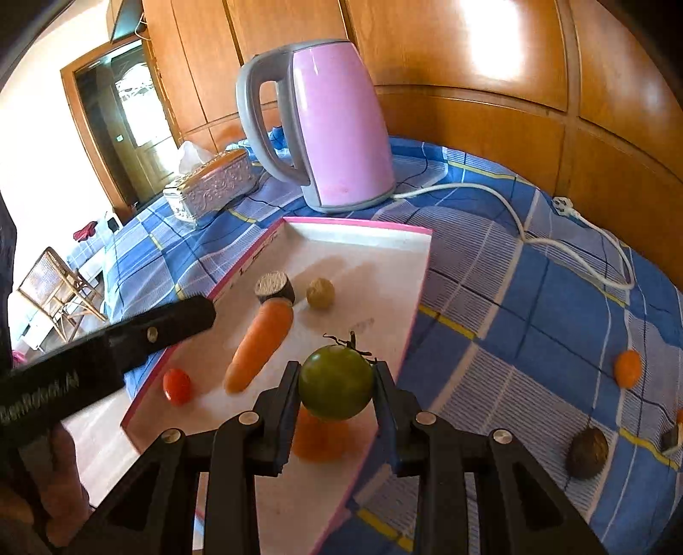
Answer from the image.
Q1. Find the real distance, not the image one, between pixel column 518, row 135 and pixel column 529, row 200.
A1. About 0.110 metres.

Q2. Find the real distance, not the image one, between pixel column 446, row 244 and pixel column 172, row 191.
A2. About 0.465 metres.

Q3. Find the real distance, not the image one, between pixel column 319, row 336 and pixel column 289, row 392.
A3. About 0.122 metres.

